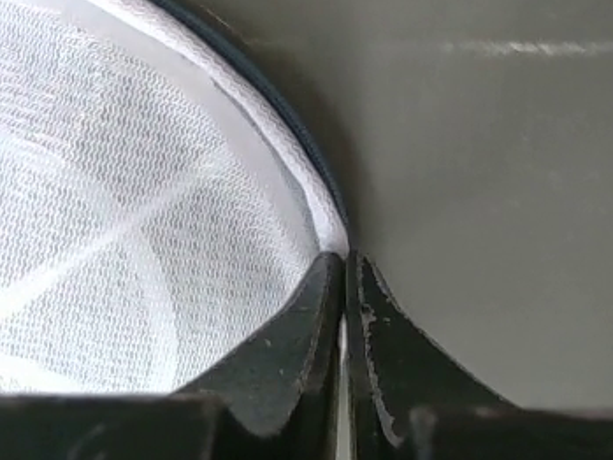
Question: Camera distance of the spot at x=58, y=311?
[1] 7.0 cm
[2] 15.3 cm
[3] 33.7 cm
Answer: 2

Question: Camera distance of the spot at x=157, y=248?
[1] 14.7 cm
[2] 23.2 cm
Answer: 1

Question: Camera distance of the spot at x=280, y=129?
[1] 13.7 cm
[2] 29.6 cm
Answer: 1

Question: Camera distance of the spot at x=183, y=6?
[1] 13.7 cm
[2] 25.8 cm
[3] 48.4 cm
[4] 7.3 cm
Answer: 1

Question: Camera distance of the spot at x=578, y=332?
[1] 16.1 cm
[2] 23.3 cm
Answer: 1

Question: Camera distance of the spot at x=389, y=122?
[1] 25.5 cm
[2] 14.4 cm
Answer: 2

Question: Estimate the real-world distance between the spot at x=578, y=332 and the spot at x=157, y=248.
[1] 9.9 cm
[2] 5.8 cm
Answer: 1

